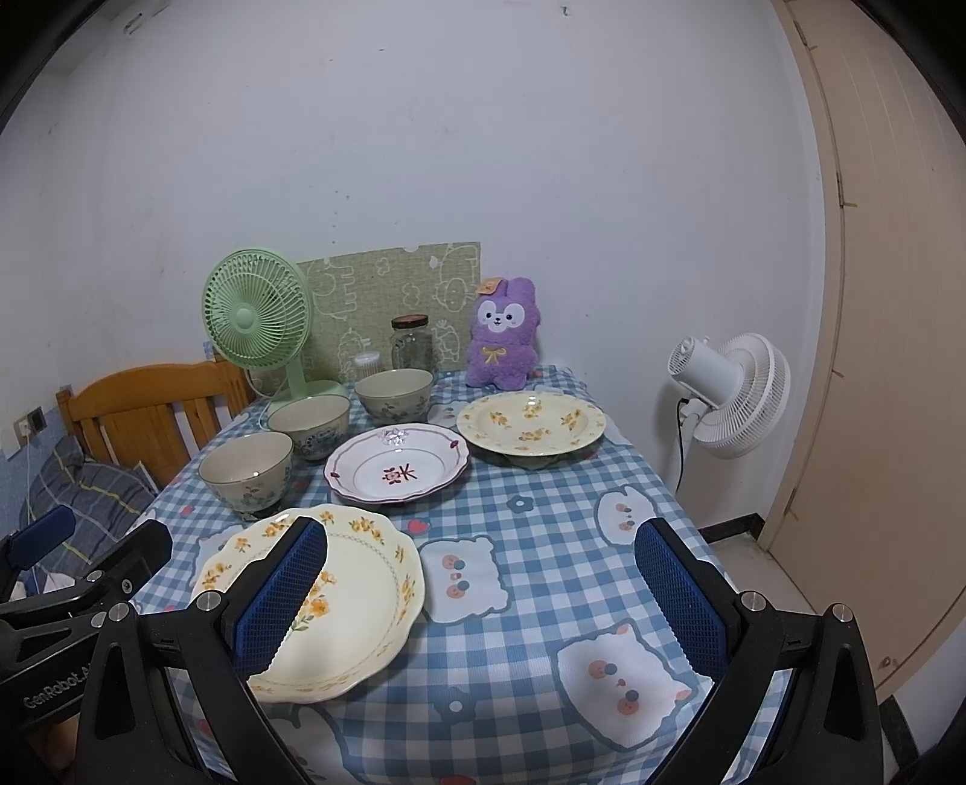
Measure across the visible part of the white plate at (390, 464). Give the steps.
Actual size: about 17.3 cm
Edges: (324, 470), (468, 457)
Size in the image = sqrt((468 - 324)^2 + (470 - 457)^2) = 145 px
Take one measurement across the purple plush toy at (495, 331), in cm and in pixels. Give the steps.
Actual size: about 12.1 cm
Edges: (471, 330), (534, 335)
Size in the image = sqrt((534 - 471)^2 + (335 - 330)^2) = 63 px
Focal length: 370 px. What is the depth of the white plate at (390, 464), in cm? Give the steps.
Distance = focal length * actual size / size in the image = 370 * 17.3 / 145 = 44.1 cm
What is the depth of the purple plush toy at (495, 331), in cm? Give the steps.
Distance = focal length * actual size / size in the image = 370 * 12.1 / 63 = 71.1 cm
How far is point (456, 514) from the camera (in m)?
0.381
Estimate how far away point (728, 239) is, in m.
0.703
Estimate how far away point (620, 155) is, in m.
0.621
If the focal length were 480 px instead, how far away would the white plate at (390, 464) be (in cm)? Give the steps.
Distance = focal length * actual size / size in the image = 480 * 17.3 / 145 = 57.3 cm
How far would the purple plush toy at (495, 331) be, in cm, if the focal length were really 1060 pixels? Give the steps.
Distance = focal length * actual size / size in the image = 1060 * 12.1 / 63 = 203.6 cm
